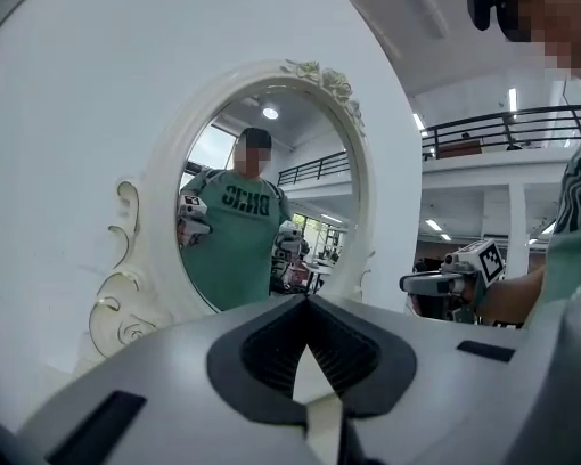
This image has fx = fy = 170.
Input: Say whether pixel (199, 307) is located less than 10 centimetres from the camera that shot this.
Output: no
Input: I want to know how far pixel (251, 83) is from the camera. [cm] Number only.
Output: 25.0
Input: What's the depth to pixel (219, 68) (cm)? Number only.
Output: 22.0
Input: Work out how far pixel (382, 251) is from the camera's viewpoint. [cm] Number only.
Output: 59.1
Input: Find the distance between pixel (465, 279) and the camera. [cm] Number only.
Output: 20.0
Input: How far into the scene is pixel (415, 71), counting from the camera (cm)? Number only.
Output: 241.3
